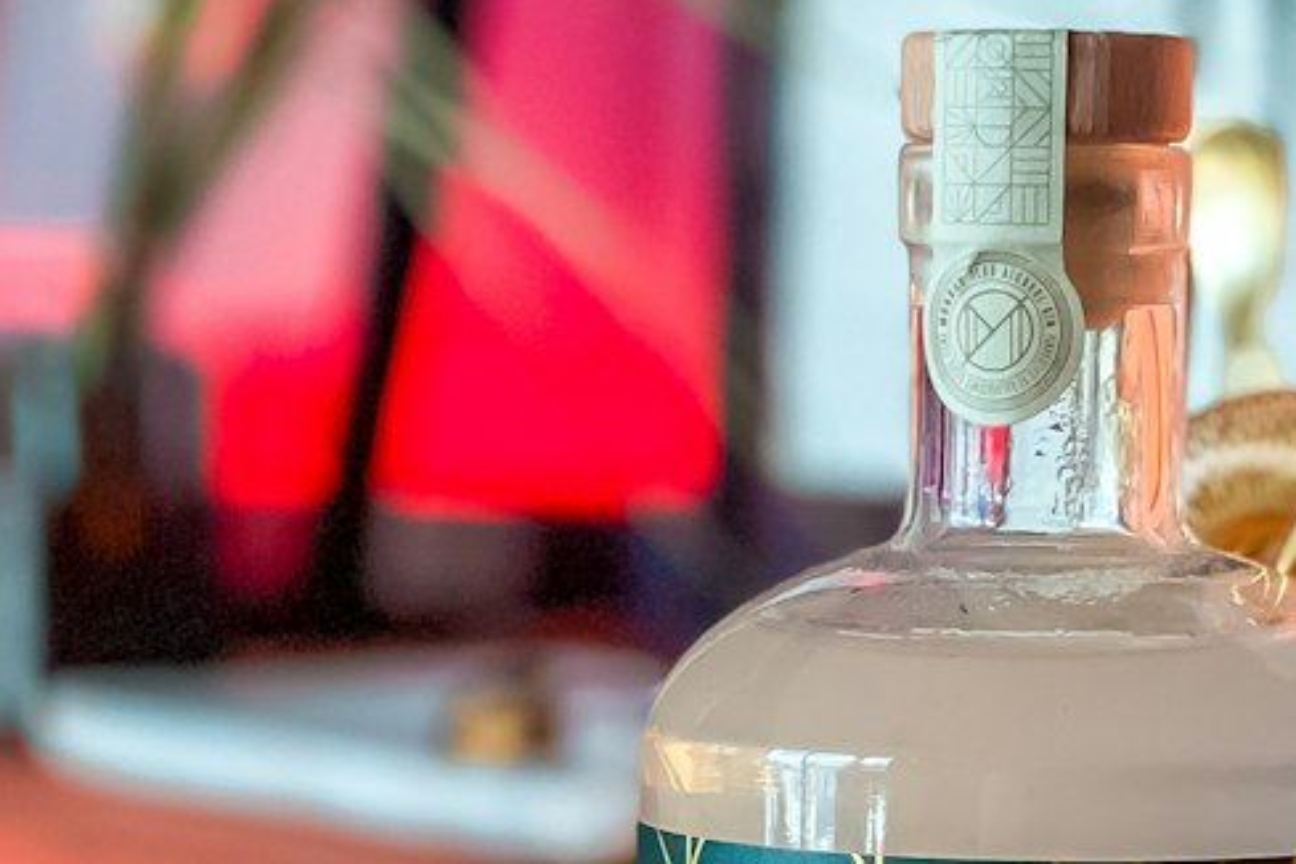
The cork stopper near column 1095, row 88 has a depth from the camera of 0.70 metres.
